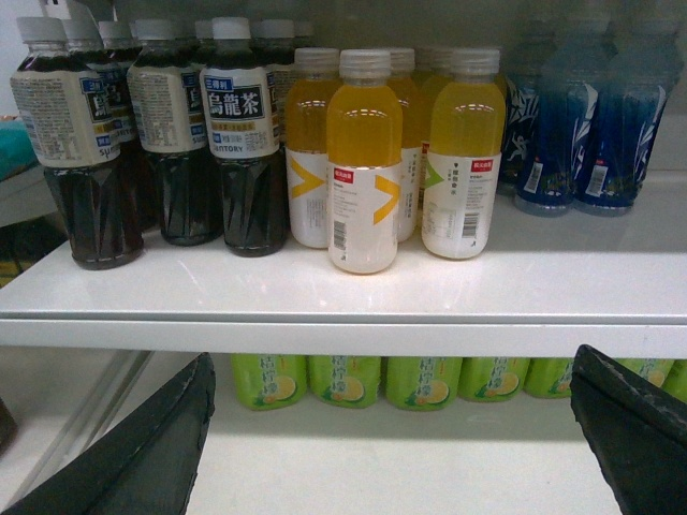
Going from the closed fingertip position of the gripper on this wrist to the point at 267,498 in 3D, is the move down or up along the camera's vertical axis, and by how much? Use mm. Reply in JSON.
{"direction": "down", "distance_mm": 241}

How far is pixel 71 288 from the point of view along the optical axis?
38.3 cm

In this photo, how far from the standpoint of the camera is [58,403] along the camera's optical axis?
0.608m

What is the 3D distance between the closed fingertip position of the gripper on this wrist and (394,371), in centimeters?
43.6

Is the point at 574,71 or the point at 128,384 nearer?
the point at 574,71

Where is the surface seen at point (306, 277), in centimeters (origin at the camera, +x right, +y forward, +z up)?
(-4.2, 39.9, -0.9)

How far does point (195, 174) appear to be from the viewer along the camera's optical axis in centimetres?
41.9

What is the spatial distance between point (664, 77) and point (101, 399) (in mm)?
828

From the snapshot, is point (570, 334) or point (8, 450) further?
point (8, 450)

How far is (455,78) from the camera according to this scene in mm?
362

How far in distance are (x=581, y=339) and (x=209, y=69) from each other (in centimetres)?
37.6

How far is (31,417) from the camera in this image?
0.583 metres

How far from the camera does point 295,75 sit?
1.263 feet

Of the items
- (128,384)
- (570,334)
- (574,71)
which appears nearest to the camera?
(570,334)

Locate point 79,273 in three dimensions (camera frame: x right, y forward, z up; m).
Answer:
(-0.258, 0.405, -0.005)

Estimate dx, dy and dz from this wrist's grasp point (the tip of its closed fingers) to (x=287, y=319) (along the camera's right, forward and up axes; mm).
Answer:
(-62, 252, -20)

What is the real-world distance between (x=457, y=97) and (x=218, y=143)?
21.0cm

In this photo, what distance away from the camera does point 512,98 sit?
527 millimetres

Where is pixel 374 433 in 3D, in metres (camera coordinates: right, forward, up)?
(0.030, 0.565, -0.221)

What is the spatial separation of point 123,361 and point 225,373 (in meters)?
0.172

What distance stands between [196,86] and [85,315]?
22.7 centimetres

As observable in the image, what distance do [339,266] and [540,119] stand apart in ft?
0.984

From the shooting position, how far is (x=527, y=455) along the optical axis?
54.1 cm

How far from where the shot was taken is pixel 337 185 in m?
0.359

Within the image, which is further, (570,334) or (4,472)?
(4,472)

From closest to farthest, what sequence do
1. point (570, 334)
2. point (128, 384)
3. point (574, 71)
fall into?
point (570, 334)
point (574, 71)
point (128, 384)

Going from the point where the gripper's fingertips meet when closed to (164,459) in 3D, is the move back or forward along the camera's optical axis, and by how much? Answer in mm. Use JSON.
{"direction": "back", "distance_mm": 26}
